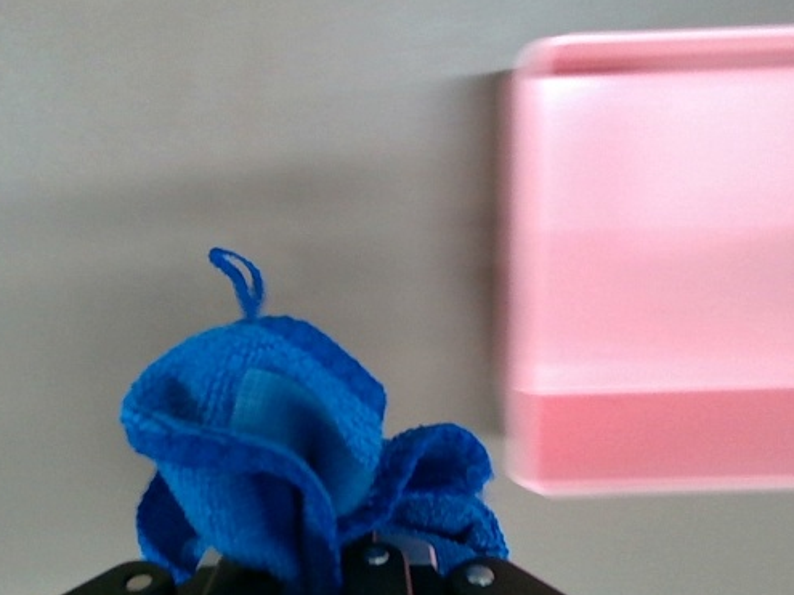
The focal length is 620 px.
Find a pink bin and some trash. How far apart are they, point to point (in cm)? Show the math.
Pink bin: at (701, 263), depth ~ 39.9 cm
Trash: at (260, 438), depth ~ 11.2 cm
Offset across the image ~ 23.8 cm
Depth offset = 39.9 - 11.2 = 28.7 cm
Distance = sqrt(offset across the image**2 + depth offset**2) = sqrt(23.8**2 + 28.7**2) = 37.3 cm
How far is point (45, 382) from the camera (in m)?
0.44
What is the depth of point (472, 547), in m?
0.14
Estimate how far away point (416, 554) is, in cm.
12.6
